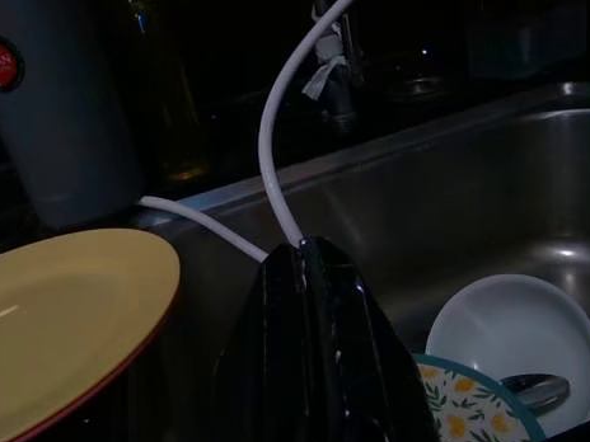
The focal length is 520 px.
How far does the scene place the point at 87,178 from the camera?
47.1 centimetres

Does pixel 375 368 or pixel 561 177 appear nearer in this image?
pixel 375 368

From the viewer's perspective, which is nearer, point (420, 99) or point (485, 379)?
point (485, 379)

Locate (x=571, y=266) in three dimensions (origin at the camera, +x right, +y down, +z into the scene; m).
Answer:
(0.323, 0.052, 0.632)

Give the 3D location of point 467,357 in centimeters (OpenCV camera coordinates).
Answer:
(17.0, 13.5, 53.3)

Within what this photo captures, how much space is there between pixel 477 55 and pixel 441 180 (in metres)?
0.186

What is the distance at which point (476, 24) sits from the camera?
64.2 centimetres

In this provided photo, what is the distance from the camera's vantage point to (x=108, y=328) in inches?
11.68

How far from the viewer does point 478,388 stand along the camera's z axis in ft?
1.611

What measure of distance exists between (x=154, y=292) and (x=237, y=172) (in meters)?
0.284

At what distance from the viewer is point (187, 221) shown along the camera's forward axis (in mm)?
523

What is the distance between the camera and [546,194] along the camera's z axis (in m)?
0.628

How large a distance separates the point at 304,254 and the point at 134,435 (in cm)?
18.6

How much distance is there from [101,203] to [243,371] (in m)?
0.451

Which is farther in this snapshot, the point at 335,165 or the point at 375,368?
the point at 335,165

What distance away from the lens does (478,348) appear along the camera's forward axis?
538mm

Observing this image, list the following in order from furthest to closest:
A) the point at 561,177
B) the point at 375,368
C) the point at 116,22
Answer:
the point at 561,177, the point at 116,22, the point at 375,368

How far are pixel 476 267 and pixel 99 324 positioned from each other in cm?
47.9

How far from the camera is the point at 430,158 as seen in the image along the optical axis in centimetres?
58.9

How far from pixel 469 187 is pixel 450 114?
0.087 metres

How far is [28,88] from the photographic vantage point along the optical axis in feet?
1.396

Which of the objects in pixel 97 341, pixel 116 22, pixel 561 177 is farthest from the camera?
pixel 561 177

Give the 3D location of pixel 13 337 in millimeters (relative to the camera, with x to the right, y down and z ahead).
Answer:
(-173, 72, 313)
